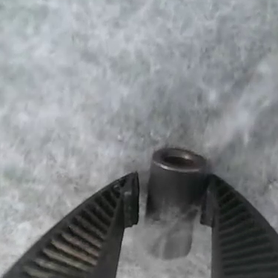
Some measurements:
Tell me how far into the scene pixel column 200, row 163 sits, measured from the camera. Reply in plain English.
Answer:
In camera coordinates, pixel column 200, row 163 has a depth of 11.2cm.
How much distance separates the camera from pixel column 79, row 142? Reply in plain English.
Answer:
The camera is separated from pixel column 79, row 142 by 12.1cm.
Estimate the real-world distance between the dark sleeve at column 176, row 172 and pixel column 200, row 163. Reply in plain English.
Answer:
The dark sleeve at column 176, row 172 and pixel column 200, row 163 sit about 1.1cm from each other.
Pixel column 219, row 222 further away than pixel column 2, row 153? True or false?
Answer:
false
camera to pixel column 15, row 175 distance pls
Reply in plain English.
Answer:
The distance from the camera to pixel column 15, row 175 is 12.7cm.
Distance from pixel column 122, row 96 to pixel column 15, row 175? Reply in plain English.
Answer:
Pixel column 122, row 96 lies at a distance from pixel column 15, row 175 of about 4.9cm.
